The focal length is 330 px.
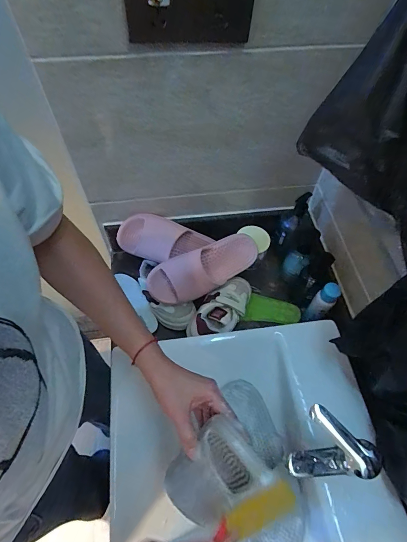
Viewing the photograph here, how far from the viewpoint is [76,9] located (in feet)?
1.292

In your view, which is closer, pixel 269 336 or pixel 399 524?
pixel 399 524

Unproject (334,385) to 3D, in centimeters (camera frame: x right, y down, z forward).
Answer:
(22.1, 19.3, 54.7)

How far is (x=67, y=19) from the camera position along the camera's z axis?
40.2 centimetres

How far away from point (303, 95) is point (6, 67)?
440mm

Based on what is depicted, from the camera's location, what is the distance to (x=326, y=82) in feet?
1.632

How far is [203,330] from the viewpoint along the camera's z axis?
0.629 metres

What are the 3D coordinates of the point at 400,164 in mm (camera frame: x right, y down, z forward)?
(236, -128, 390)

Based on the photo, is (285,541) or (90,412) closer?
(285,541)

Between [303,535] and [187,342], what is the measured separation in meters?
0.337

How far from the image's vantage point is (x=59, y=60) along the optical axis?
0.445 meters

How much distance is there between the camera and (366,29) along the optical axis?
1.397 feet

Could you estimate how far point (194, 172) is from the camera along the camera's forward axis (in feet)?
2.179

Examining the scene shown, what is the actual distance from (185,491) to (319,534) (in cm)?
23.6

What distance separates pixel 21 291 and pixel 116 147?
39.7cm

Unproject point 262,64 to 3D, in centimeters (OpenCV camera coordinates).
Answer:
(8.5, -29.8, 46.9)

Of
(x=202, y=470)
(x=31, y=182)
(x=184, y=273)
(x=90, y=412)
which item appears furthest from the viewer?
(x=90, y=412)

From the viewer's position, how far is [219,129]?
0.577 meters

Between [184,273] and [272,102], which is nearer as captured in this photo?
[272,102]

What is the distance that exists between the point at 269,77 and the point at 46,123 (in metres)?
0.358

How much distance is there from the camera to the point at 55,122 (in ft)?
1.713

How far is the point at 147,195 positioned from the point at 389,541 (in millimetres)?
691

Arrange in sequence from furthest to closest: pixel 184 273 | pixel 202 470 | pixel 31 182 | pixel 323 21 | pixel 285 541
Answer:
pixel 184 273, pixel 285 541, pixel 323 21, pixel 202 470, pixel 31 182
